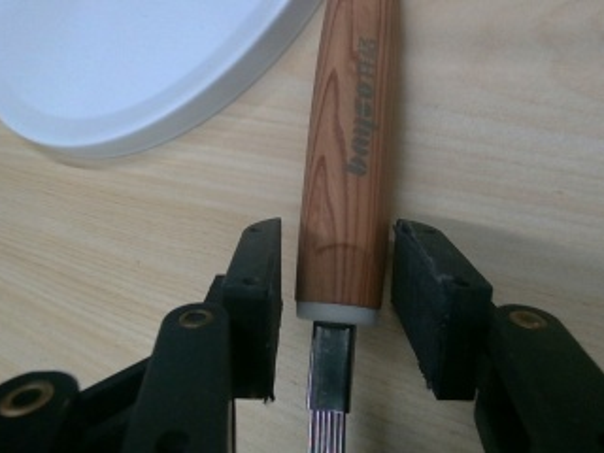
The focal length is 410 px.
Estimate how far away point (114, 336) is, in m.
0.150
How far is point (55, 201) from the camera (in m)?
0.175
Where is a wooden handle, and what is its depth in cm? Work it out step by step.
Location: (344, 233)
Opposite edges: (308, 149), (389, 155)
Size in the image = sqrt((389 - 308)**2 + (155 - 149)**2) = 81 px
Actual size ~ 1.7 cm
Depth = focal length * actual size / size in the image = 410 * 1.7 / 81 = 8.6 cm
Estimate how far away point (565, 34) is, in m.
0.107
